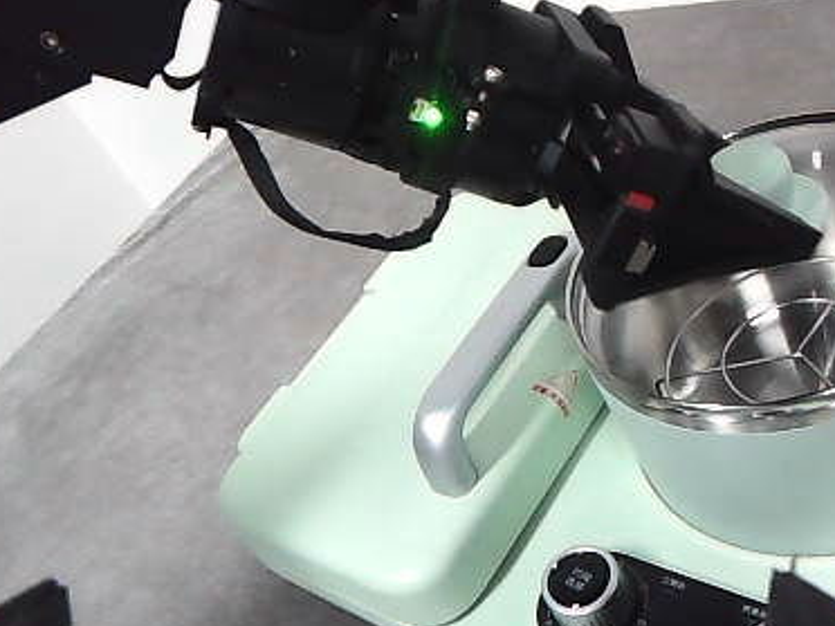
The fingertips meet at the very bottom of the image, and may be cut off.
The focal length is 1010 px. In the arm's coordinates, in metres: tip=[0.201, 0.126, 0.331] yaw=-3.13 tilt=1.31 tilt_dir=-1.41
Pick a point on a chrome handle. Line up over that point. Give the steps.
Chrome handle: pixel (537, 286)
Going straight down, the gripper lands: below the picture
Error right in the picture ≈ -0.023 m
Error up in the picture ≈ 0.303 m
Picture right, in the arm's axes = (cos(yaw), sin(yaw)) = (cos(-3.13), sin(-3.13)) = (-1.000, -0.012)
Picture up, in the arm's axes = (-sin(yaw), cos(yaw)) = (0.012, -1.000)
Move = error right · picture right + error up · picture up = -0.023 · (-1.000, -0.012) + 0.303 · (0.012, -1.000) = (0.027, -0.303) m
Goal = tip + move = (0.201, 0.126) + (0.027, -0.303) = (0.228, -0.177) m
Length of the move = √(0.027² + (-0.303)²) = 0.304 m
Lined up already (within 0.02 m)? 0.304 ≥ 0.02, so no
